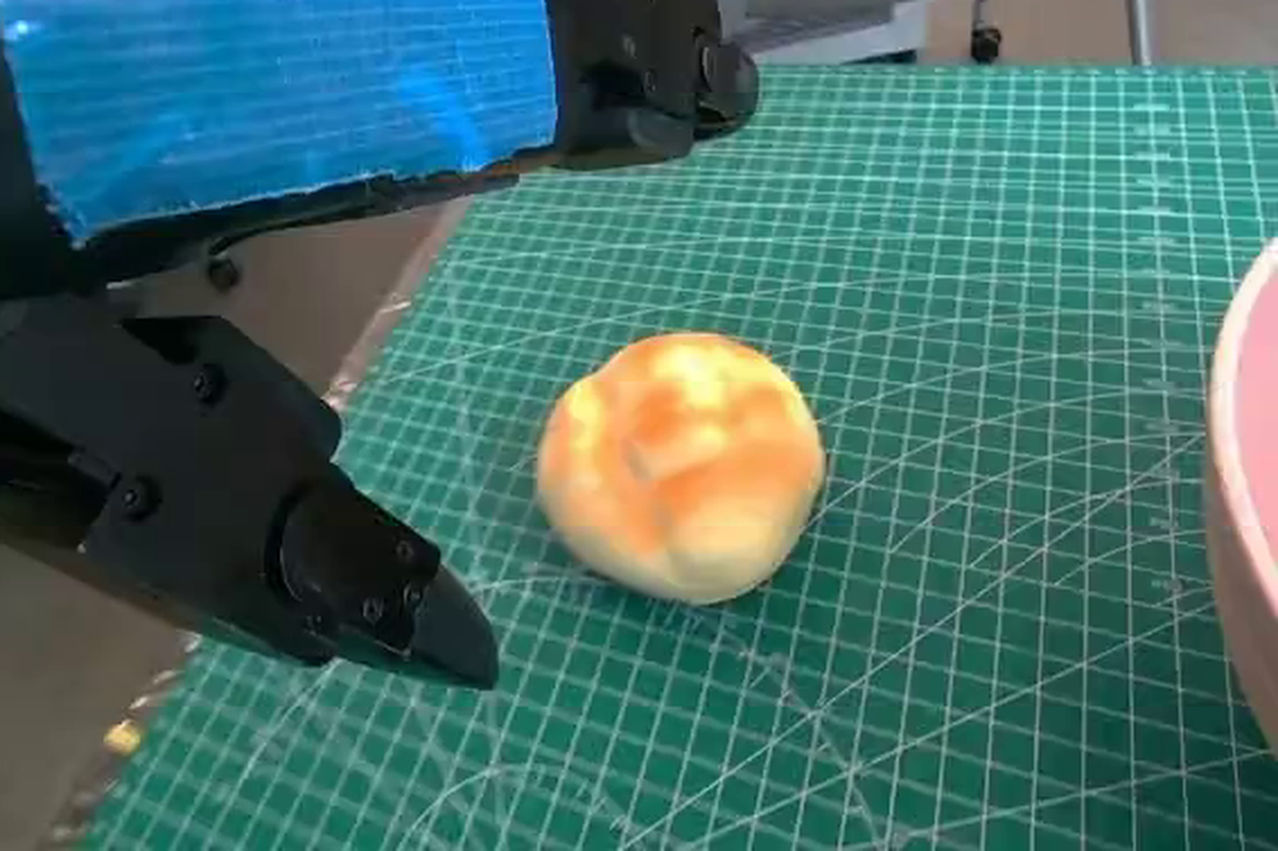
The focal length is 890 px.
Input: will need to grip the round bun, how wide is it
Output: ~2.9 inches
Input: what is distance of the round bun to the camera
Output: ~8.8 inches
